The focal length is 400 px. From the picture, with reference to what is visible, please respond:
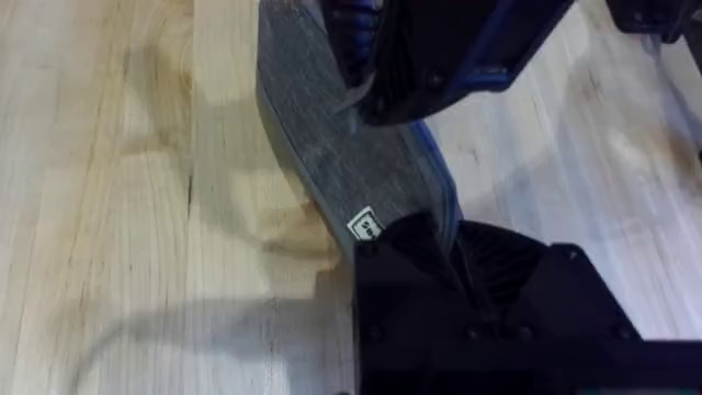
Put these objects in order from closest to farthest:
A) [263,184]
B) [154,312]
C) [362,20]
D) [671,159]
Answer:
[362,20], [154,312], [263,184], [671,159]

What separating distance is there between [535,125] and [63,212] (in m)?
0.351

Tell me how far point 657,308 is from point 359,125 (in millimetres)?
259

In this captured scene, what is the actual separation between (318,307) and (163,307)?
0.309 feet

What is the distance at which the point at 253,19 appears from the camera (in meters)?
0.328

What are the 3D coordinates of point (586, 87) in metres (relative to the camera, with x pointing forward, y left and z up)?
(0.348, -0.208, 0.100)

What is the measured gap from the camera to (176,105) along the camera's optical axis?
0.956 feet

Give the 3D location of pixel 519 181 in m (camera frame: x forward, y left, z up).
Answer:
(0.307, -0.132, 0.016)

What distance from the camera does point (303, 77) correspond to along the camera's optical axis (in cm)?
21.2

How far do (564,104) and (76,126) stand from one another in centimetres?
37.8

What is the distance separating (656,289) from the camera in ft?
0.953

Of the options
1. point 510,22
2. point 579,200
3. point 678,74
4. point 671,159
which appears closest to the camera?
point 510,22

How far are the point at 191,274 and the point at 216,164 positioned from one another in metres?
0.078

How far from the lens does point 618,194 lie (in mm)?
314

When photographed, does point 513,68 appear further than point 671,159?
No

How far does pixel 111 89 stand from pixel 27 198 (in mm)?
92

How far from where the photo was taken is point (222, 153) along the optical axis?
0.930 feet

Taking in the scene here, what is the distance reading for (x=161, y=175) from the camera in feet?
0.894

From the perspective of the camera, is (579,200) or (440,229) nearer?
(440,229)

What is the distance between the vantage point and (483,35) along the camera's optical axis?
10.4 centimetres

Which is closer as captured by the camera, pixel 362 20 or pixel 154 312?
pixel 362 20

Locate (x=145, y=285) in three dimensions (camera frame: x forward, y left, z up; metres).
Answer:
(0.247, 0.125, -0.052)

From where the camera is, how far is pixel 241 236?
0.265 metres
